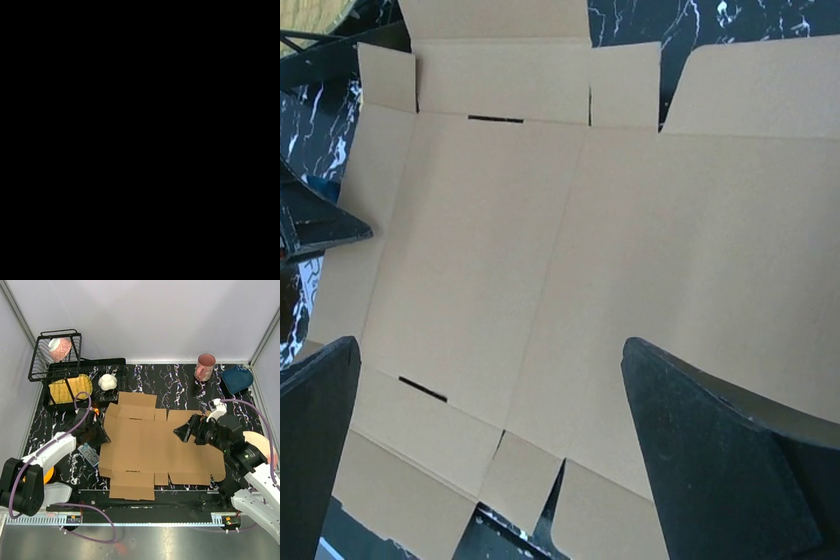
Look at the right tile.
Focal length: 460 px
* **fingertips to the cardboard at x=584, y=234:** 228 mm
